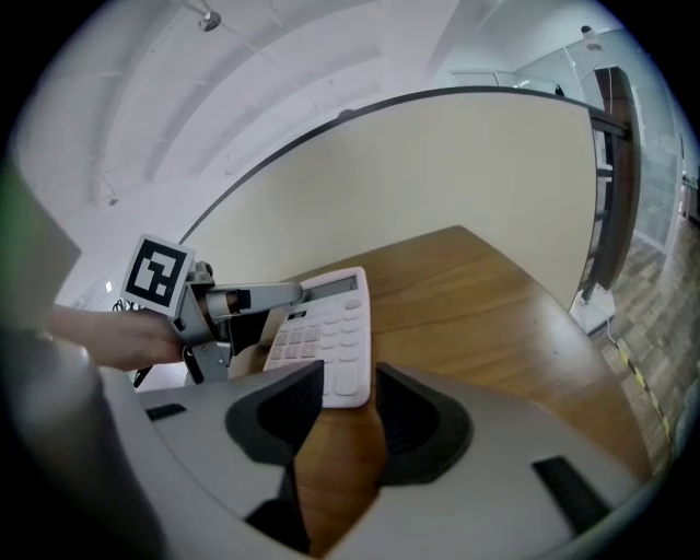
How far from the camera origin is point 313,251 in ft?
1.173

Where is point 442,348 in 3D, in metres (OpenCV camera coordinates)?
(0.075, 0.057, 0.120)

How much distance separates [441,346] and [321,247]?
29.6 cm

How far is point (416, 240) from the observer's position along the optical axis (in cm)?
29.8

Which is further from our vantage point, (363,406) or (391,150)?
(391,150)

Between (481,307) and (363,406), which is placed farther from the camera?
(481,307)

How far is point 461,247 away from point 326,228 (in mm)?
249

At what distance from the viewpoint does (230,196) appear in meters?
0.317

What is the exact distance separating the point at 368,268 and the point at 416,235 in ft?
0.410

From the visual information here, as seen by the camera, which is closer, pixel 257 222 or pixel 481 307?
pixel 481 307

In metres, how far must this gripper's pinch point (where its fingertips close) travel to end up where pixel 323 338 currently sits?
0.052

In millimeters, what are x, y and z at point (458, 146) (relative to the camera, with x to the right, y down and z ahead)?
(193, -238, 215)

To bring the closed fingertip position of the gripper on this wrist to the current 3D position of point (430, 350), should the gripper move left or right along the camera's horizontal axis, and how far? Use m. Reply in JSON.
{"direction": "right", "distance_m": 0.073}

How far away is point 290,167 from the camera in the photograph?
0.906ft

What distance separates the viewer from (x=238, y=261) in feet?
1.330

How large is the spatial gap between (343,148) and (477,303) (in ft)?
1.023

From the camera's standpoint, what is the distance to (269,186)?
11.73 inches

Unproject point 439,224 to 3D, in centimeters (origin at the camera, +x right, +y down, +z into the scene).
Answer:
(17.3, -10.7, 29.3)

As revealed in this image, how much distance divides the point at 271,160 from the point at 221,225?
223 mm

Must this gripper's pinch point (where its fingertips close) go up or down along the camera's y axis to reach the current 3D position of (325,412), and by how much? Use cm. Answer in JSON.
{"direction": "down", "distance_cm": 5.4}

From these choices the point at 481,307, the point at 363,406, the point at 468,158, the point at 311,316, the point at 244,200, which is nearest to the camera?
the point at 363,406

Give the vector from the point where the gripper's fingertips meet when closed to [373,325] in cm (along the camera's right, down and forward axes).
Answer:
(3.2, -0.4, 6.6)

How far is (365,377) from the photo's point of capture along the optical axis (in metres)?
0.112

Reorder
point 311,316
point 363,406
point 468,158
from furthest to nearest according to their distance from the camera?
1. point 468,158
2. point 311,316
3. point 363,406

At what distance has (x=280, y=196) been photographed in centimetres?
30.6

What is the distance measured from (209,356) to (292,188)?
310 mm

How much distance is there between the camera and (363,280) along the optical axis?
18.6cm
